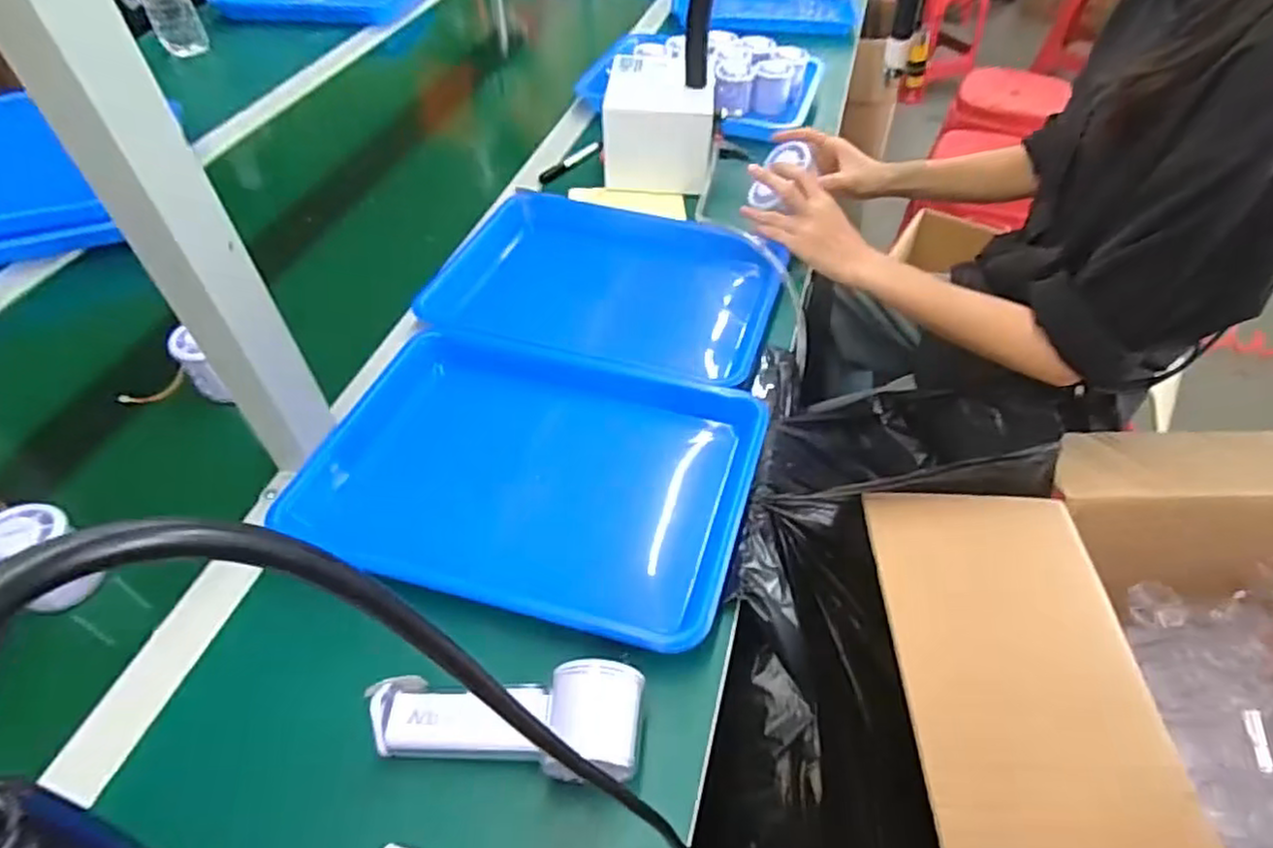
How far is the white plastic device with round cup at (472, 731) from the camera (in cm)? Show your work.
Endpoints: (370, 719), (642, 719)
True span ≈ 16.2 cm
Span in the image = 642 - 370 = 272 px
Focal length ≈ 700 px
Depth = focal length · true span / span in the image = 700 · 16.2 / 272 = 41.7 cm
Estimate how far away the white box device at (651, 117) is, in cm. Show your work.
Endpoints: (658, 56), (658, 193)
True span ≈ 17.4 cm
Span in the image = 193 - 56 = 137 px
Depth = focal length · true span / span in the image = 700 · 17.4 / 137 = 88.9 cm
